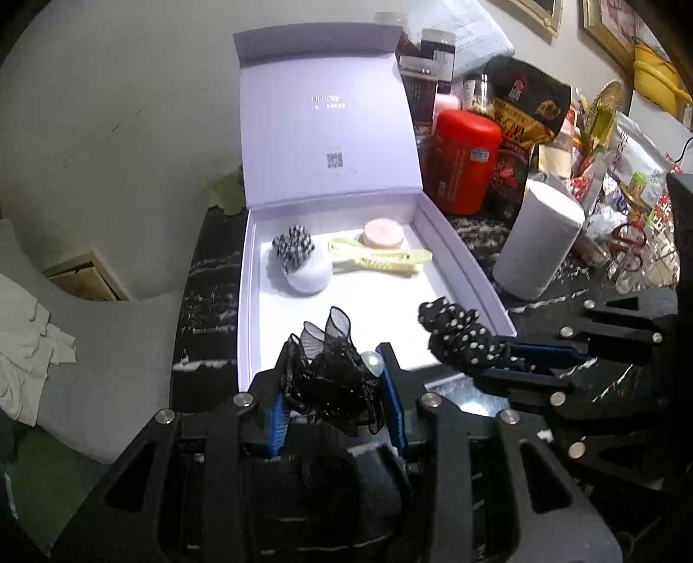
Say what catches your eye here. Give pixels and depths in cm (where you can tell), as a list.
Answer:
- black lace hair bow [331, 373]
- open white box [459, 256]: 26.3 cm

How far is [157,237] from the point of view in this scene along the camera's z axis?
55.4 cm

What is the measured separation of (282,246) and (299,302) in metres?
0.062

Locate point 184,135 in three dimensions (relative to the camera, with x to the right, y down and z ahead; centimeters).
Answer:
(-29.9, -27.8, 40.3)

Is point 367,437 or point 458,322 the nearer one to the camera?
point 458,322

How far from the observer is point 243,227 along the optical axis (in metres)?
0.370

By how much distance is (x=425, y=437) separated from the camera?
65 mm

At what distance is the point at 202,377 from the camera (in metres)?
0.221

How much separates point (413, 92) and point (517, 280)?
0.286 metres

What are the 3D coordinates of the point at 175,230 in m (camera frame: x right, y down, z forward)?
(-0.392, -0.116, 0.552)

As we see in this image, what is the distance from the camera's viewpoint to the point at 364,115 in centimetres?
29.4

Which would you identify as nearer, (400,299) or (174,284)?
(400,299)

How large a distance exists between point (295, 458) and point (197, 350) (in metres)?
0.145

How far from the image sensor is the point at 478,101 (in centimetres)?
31.2

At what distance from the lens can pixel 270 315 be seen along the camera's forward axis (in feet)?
0.869

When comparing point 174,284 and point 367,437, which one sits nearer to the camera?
point 367,437

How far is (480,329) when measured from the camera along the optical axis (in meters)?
0.121

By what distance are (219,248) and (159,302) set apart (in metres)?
0.443
